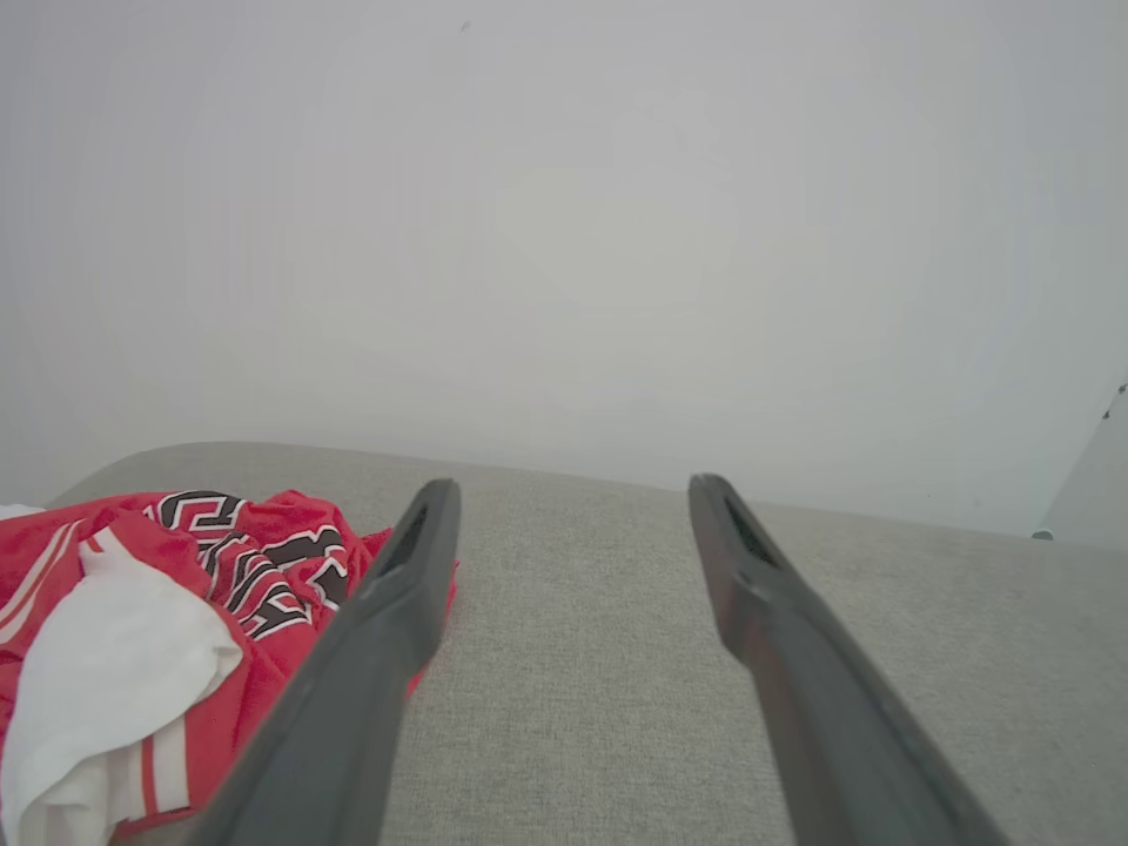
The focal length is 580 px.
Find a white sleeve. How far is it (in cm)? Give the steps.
Location: (133, 653)
Endpoints: (22, 673), (185, 733)
Span in the image = sqrt((185 - 22)**2 + (733 - 673)**2) = 174 px
Real span ~ 5.9 cm
Depth = focal length * real span / span in the image = 580 * 5.9 / 174 = 19.7 cm
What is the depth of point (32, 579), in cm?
25.8
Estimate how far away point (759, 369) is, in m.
0.613
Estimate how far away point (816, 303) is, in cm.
58.6
